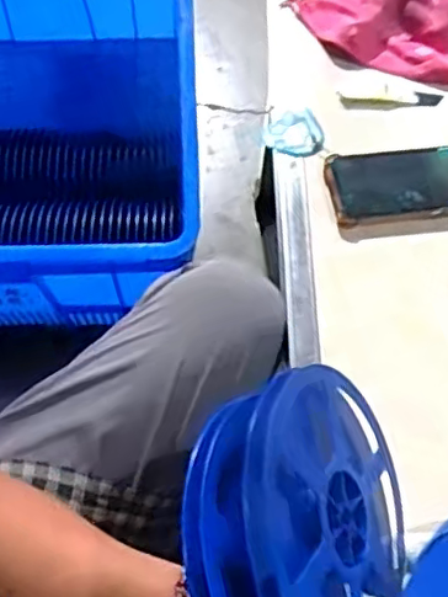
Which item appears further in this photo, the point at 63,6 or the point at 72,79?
the point at 72,79

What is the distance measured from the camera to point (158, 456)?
57.0cm

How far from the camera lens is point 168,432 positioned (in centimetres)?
57.1

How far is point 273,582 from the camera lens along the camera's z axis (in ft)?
1.212

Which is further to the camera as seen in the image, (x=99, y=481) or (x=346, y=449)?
(x=99, y=481)

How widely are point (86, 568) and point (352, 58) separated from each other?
0.578m

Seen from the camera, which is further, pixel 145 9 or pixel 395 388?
pixel 145 9

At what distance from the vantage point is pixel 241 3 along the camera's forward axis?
4.580 feet

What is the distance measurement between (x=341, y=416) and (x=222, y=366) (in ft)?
0.474

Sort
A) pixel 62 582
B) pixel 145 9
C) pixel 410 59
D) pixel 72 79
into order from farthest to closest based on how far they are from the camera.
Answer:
pixel 72 79 > pixel 145 9 > pixel 410 59 > pixel 62 582

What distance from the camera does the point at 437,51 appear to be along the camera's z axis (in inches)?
29.90

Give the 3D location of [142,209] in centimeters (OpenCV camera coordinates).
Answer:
(-11.6, -12.6, 101.3)

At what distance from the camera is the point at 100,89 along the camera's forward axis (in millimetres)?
1352

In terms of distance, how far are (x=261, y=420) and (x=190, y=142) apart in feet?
1.513

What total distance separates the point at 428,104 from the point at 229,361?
36.9 cm

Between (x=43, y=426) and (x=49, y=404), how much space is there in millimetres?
19

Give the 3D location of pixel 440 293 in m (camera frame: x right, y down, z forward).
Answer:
(0.187, -0.005, 0.631)

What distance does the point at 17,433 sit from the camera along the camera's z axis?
0.569 metres

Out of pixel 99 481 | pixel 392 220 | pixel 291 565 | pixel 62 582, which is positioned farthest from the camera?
pixel 392 220

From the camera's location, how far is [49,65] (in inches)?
51.87

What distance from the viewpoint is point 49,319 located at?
0.992 metres

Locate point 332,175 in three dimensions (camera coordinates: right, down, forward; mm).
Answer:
(103, -117, 681)

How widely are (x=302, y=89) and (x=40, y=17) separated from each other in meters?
0.679
